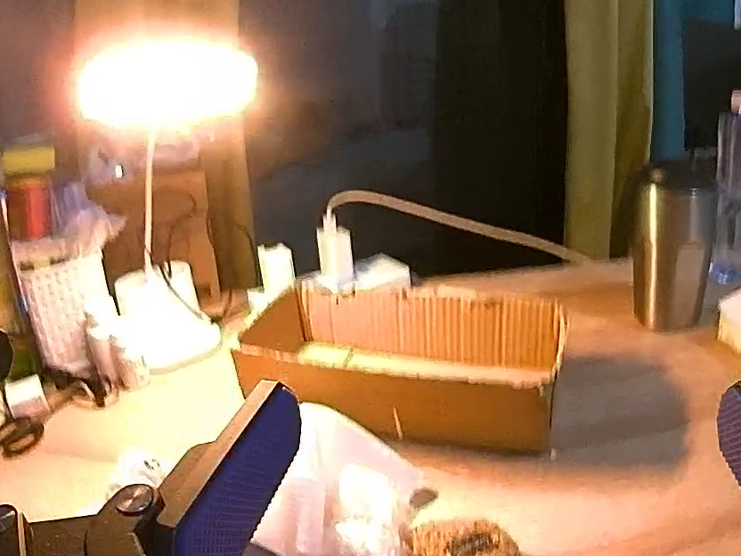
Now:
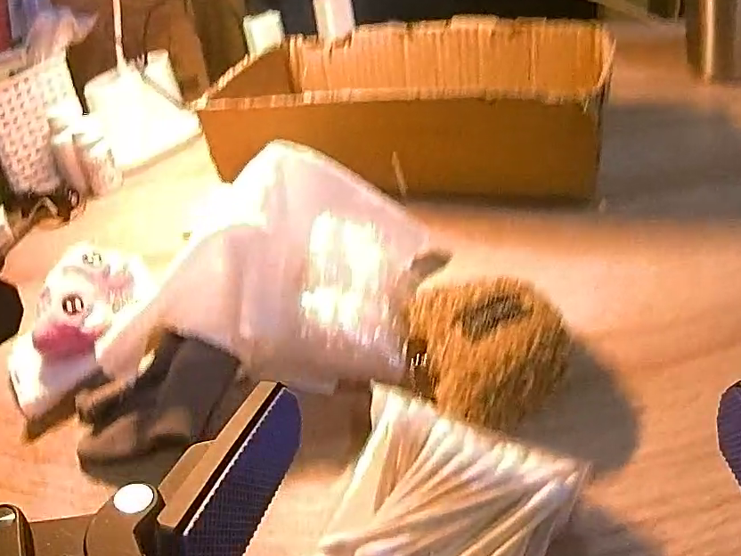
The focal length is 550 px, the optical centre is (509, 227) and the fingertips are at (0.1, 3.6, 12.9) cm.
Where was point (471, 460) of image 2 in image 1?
out of view
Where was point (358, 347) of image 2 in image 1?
out of view
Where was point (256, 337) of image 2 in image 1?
[307, 552]
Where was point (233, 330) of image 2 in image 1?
[287, 544]
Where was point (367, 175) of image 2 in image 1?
[375, 427]
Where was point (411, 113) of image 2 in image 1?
[411, 386]
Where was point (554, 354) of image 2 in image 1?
out of view
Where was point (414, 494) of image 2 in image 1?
out of view
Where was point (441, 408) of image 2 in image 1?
out of view
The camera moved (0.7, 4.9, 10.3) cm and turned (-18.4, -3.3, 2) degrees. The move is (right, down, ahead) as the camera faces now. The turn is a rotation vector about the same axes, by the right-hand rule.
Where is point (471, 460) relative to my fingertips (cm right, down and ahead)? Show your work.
Match in image 1: out of view, so can't triangulate
Estimated depth ≈ 14.9 cm
Right of the camera ≈ -1.1 cm
Down from the camera ≈ 6.7 cm
Offset = (right, down, depth) - fingertips = (-1.1, 6.7, 14.9) - (0.1, 3.6, 12.9) = (-1.2, 3.1, 2.0) cm
Would the fingertips close on that exact spot? no
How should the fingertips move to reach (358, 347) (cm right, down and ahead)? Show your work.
Match in image 1: out of view, so can't triangulate
Estimated depth ≈ 19.5 cm
Right of the camera ≈ -5.6 cm
Down from the camera ≈ 4.5 cm
Offset = (right, down, depth) - fingertips = (-5.6, 4.5, 19.5) - (0.1, 3.6, 12.9) = (-5.7, 0.9, 6.6) cm
Would the fingertips close on that exact spot? no
